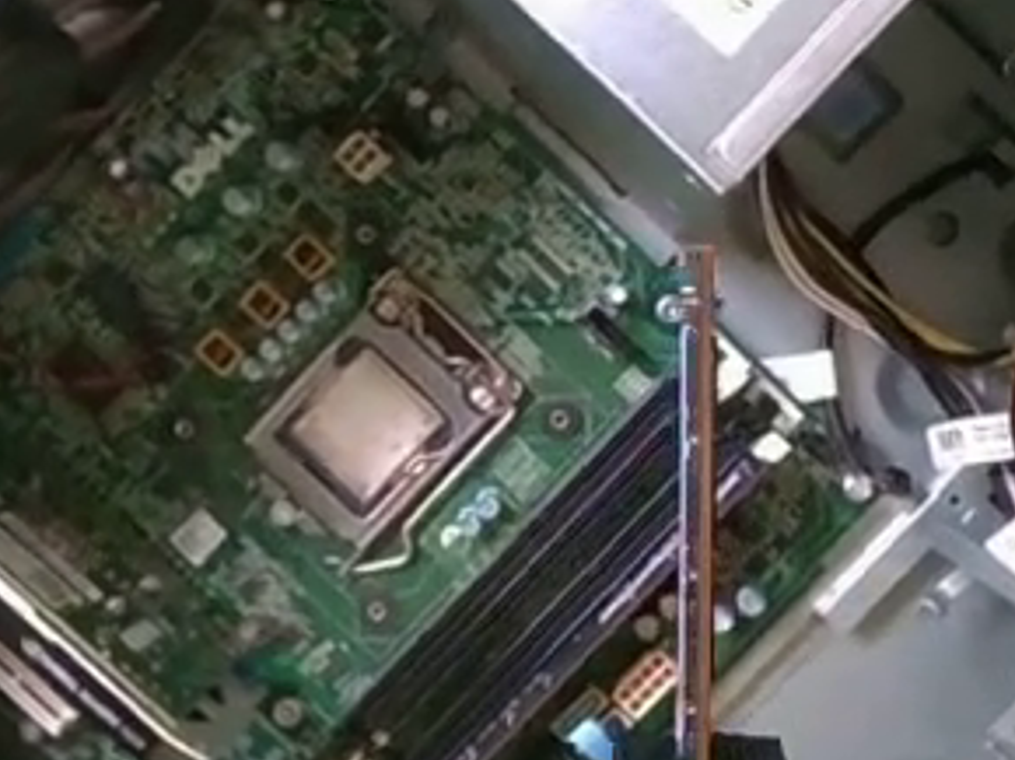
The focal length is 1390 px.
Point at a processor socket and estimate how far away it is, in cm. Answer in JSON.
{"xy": [411, 394], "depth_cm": 38.5}
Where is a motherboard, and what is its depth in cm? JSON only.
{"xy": [239, 523], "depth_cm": 39.2}
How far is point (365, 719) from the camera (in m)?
0.39
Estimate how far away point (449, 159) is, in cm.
38.7
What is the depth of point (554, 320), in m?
0.39
